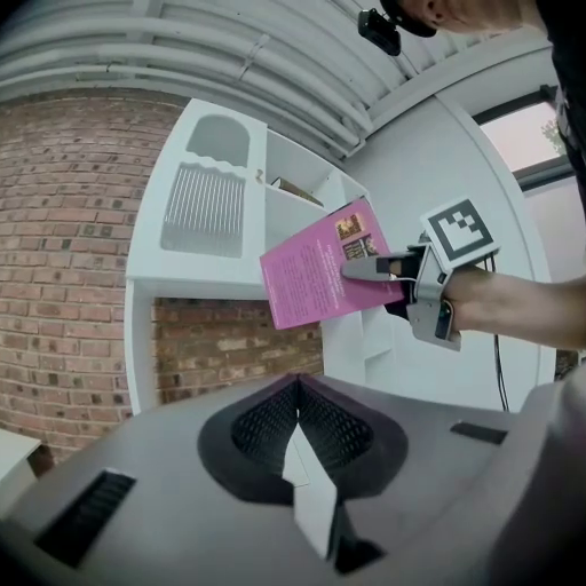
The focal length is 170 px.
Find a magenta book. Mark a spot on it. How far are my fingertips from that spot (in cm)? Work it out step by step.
Where the fingertips would meet: pixel (304, 372), depth ~ 11.0 cm
Magenta book: pixel (308, 290), depth ~ 29.1 cm
Forward = object depth - fingertip depth = 29.1 - 11.0 = 18.1 cm
Right of the fingertips ~ 1.9 cm
Down from the fingertips ~ -5.7 cm
Straight-line distance = sqrt(forward**2 + right**2 + down**2) = sqrt(18.1**2 + 1.9**2 + (-5.7)**2) = 19.1 cm
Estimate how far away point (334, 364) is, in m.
0.736
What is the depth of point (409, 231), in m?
1.000
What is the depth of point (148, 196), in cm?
28.0
